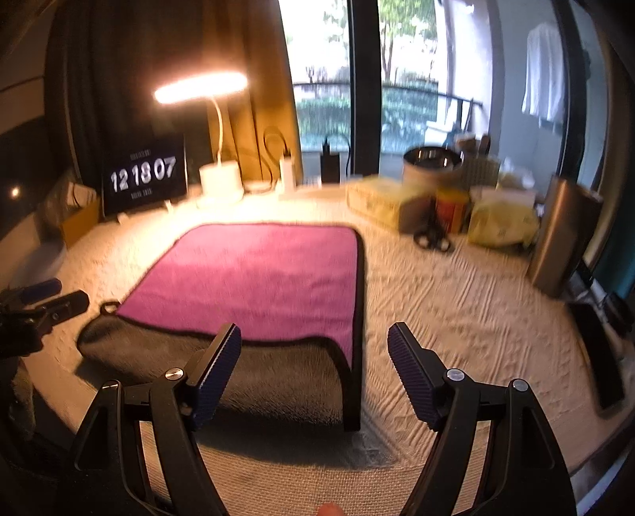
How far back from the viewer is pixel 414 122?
186.8 centimetres

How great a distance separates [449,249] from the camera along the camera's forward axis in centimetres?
31.6

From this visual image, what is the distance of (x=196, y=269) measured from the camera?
0.982 ft

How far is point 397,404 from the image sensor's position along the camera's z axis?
15.6 cm

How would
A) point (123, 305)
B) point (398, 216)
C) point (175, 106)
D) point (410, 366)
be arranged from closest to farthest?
point (410, 366)
point (123, 305)
point (398, 216)
point (175, 106)

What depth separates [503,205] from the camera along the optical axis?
0.280m

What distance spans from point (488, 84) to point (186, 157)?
2.373 m

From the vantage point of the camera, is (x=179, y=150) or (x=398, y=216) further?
(x=179, y=150)

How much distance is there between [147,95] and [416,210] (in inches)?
25.41

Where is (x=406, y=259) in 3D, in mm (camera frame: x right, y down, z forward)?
(120, 0, 306)

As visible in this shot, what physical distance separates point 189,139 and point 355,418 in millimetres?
646

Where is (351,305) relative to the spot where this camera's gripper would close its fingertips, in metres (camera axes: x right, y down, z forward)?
(0.035, 0.010, 0.112)

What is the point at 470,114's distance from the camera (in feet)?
5.484

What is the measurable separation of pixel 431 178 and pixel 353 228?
6.38 inches

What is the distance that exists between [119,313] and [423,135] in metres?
2.456

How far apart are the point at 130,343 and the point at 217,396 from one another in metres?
0.189

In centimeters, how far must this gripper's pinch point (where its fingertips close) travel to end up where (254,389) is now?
7.5

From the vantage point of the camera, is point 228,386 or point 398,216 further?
point 398,216

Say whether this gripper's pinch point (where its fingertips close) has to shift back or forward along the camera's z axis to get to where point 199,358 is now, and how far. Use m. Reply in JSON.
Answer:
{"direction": "back", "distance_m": 0.046}

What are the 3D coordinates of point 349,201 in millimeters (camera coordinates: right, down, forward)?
(60, -103, 422)

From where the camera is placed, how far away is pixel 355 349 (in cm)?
19.8

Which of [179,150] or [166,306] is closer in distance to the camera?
[166,306]

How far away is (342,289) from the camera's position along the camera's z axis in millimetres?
261

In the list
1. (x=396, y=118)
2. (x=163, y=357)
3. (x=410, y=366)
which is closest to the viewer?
(x=410, y=366)

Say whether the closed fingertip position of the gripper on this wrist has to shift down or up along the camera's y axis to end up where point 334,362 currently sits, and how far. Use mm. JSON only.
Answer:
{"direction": "down", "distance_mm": 39}

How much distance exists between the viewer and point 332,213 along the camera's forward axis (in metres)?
0.429

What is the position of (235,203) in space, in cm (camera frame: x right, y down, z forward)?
(-16.8, -11.8, 48.3)
